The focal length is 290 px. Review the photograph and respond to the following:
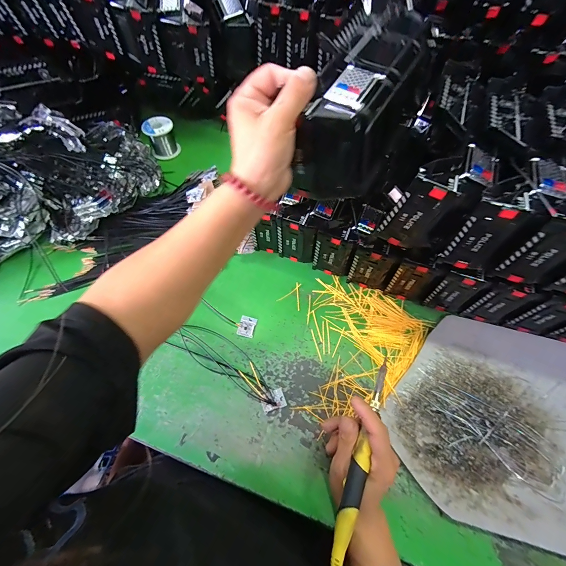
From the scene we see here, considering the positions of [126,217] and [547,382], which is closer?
[547,382]

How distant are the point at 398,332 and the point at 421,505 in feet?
0.707

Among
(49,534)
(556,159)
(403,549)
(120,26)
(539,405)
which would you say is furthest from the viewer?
(120,26)

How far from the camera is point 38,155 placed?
520mm

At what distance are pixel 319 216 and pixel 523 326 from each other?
0.338 m

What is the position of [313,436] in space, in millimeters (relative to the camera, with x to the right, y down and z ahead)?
(40, 205, 382)

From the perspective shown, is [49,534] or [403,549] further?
[403,549]

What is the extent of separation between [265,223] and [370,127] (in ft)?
0.757

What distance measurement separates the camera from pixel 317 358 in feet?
1.417

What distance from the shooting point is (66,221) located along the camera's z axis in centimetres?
52.4

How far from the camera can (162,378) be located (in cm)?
42.3

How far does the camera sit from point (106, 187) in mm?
541

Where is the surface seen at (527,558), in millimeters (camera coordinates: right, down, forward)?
(270, 304, 317)

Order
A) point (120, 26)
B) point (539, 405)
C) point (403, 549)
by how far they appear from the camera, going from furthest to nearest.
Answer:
point (120, 26)
point (539, 405)
point (403, 549)

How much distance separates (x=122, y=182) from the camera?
56.5cm

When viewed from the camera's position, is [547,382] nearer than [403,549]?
No

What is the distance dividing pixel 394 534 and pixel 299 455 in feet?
0.437

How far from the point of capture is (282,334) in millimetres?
451

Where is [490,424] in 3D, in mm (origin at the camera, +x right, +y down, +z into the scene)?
(268, 183, 370)

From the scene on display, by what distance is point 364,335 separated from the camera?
1.459 feet

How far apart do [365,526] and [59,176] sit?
2.285 feet

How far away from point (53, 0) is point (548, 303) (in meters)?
0.864

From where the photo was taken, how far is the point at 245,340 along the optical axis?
0.446 meters
